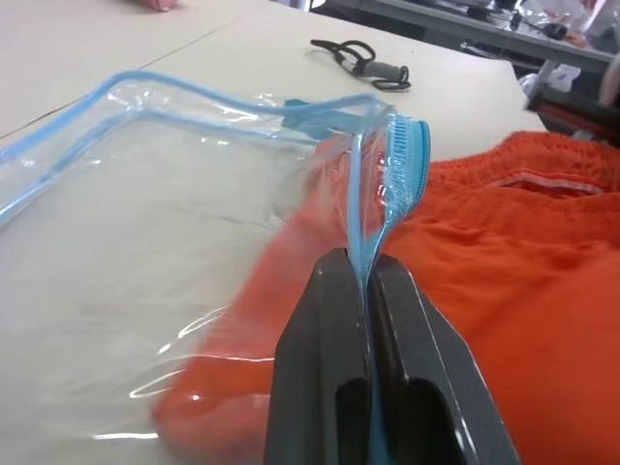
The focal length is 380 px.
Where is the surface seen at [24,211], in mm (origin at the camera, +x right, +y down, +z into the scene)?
(-133, -11, 176)

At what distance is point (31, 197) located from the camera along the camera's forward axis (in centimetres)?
18.4

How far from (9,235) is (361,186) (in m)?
0.159

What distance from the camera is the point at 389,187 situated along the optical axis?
0.099 m

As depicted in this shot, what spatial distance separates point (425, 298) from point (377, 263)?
1.4cm

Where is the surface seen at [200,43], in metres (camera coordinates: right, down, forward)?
(-0.121, -0.211, 0.417)

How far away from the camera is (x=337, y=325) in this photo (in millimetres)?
63

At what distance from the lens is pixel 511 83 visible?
0.538 m

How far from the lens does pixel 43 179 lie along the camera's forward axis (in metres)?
0.194

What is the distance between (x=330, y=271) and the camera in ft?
0.245

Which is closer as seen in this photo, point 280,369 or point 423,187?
point 280,369

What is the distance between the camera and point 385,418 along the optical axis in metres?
0.062

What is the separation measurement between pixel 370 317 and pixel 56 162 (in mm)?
209

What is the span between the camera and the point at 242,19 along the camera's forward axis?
514mm

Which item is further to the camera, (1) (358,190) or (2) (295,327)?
(1) (358,190)

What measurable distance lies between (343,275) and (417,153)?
2.13 inches

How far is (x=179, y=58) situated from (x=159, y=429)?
35.6 cm

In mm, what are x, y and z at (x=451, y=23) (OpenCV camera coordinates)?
(378, -562, 1003)

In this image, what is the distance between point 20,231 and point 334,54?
0.413 meters

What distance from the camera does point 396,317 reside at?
6.7 cm

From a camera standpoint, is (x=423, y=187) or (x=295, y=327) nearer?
(x=295, y=327)
